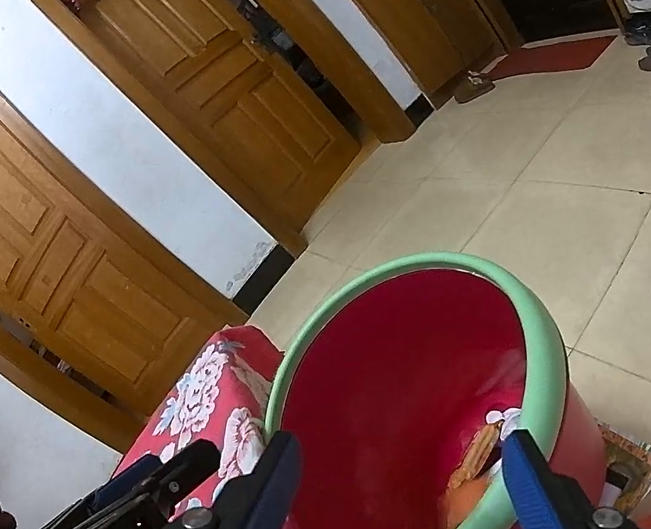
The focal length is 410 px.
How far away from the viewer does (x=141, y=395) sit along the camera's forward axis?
6.929 feet

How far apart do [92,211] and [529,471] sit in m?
1.93

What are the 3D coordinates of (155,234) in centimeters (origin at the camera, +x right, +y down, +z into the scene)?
(-77.1, -15.6, 175.5)

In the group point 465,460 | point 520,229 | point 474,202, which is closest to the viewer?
point 465,460

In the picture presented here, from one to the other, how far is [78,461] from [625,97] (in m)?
2.93

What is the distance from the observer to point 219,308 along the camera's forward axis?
1.93 meters

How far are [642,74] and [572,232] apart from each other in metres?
0.96

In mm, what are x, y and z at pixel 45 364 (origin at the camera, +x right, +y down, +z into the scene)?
(-1491, 427, 1747)

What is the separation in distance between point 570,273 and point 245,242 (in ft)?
4.78

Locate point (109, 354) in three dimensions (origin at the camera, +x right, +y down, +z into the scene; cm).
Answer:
(-120.7, 43.3, 200.7)

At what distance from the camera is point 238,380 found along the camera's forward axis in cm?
39.5

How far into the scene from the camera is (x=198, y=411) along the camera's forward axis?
403 millimetres

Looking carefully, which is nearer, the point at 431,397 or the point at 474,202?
the point at 431,397

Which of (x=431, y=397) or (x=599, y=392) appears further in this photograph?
(x=599, y=392)

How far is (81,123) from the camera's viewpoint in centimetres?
152.5

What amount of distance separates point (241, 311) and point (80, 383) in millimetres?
1105

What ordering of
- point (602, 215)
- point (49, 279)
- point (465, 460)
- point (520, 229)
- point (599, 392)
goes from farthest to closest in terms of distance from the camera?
point (49, 279)
point (520, 229)
point (602, 215)
point (599, 392)
point (465, 460)

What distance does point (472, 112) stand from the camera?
74.36 inches

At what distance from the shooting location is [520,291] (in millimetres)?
214

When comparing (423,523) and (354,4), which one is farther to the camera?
(354,4)

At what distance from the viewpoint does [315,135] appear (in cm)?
240.2

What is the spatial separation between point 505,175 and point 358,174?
3.579ft

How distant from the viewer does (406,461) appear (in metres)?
0.40
